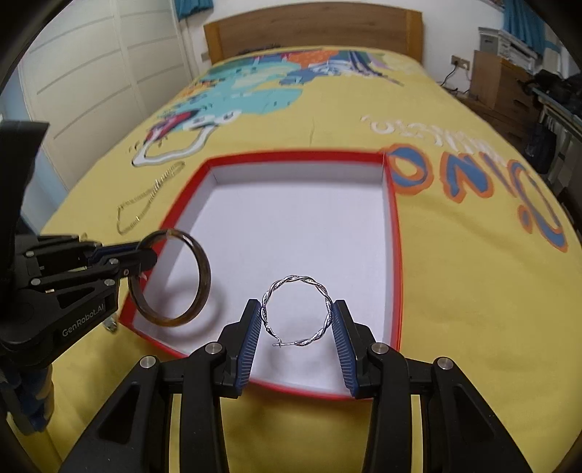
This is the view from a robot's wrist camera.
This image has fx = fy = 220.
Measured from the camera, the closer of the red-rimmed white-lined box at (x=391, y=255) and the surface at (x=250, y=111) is the red-rimmed white-lined box at (x=391, y=255).
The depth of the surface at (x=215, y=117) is four hundred thirty-four millimetres.
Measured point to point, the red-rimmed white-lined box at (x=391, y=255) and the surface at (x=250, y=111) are four hundred forty-four millimetres apart.
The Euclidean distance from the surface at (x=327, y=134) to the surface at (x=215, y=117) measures two hundred ninety-seven millimetres.
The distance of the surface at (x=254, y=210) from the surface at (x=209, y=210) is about fifty-six millimetres.
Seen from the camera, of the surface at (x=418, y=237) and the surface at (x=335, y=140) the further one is the surface at (x=335, y=140).
